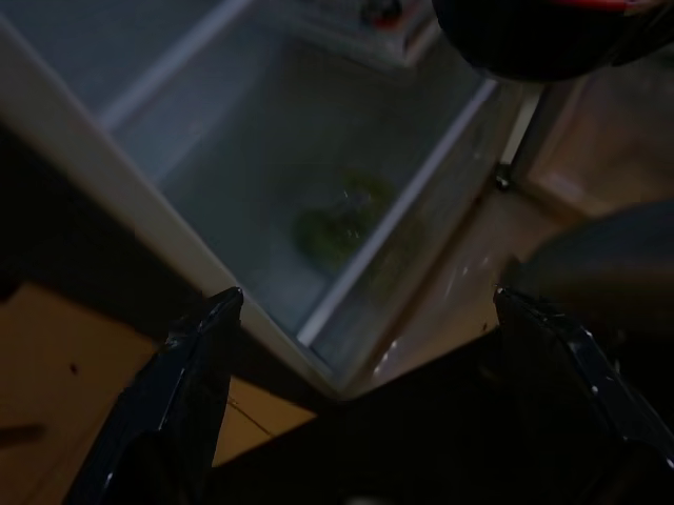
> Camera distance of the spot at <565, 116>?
61.8 cm
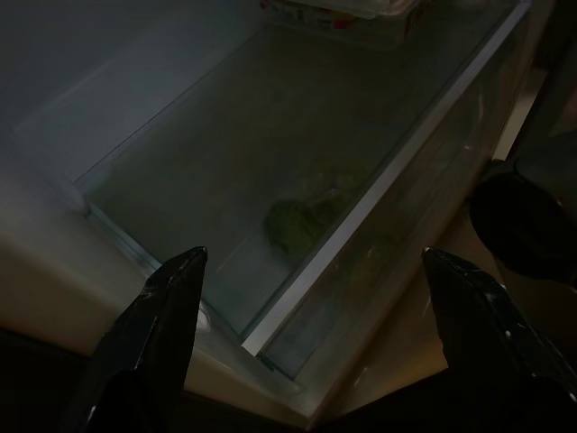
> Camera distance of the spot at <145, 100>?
45.1 cm
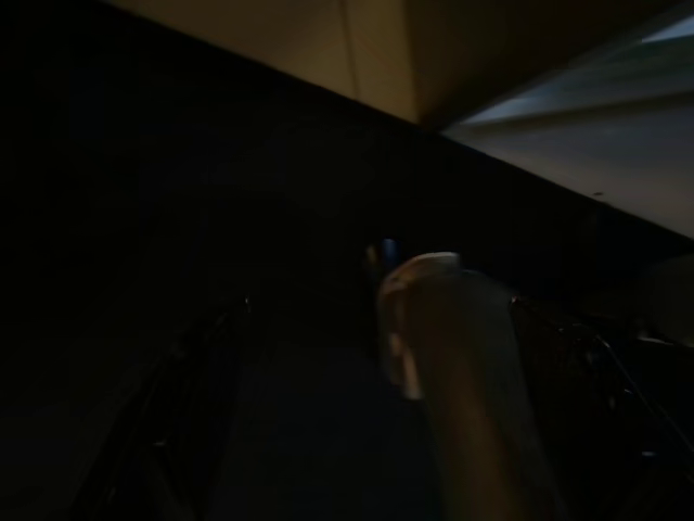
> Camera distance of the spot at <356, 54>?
61.5 cm
